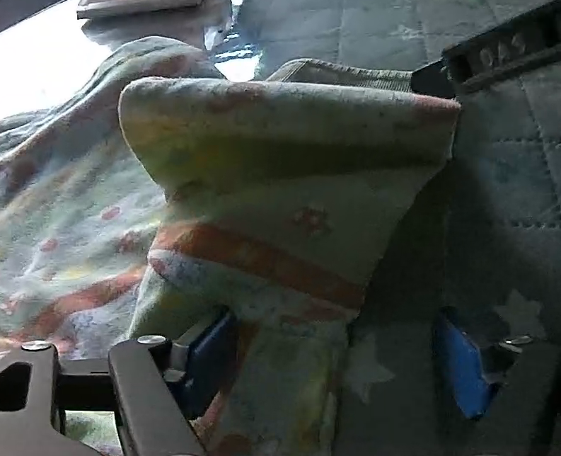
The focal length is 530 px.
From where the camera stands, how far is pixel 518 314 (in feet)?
0.541

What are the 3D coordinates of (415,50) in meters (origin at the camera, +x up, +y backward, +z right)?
(0.110, -0.304, 0.083)

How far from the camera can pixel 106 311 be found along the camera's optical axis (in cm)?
19.1

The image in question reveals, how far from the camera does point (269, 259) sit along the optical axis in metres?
0.164

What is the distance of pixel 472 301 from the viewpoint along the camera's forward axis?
0.173 m

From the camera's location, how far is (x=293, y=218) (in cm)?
16.7

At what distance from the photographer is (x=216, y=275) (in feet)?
0.537

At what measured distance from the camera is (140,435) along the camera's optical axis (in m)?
0.071

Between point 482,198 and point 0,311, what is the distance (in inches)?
8.31

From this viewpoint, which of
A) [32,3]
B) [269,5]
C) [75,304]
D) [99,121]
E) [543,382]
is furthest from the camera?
[32,3]

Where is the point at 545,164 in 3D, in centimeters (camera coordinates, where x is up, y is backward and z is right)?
(2.7, -21.4, 12.0)

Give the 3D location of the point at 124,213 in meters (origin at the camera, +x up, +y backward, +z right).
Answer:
(0.006, -0.231, -0.071)

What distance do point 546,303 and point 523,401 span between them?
0.354 feet

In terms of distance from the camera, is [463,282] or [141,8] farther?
[141,8]

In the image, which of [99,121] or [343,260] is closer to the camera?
[343,260]

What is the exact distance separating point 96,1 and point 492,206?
1.232 ft

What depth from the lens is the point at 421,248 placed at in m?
0.193

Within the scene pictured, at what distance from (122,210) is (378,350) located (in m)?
0.132

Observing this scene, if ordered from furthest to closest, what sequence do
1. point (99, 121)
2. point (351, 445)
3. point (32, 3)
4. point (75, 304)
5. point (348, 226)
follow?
point (32, 3), point (99, 121), point (75, 304), point (348, 226), point (351, 445)

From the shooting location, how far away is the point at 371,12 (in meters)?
0.351

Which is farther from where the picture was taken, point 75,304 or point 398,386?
point 75,304

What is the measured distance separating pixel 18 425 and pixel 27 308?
0.487 ft

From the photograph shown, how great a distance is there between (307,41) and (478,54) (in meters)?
0.191
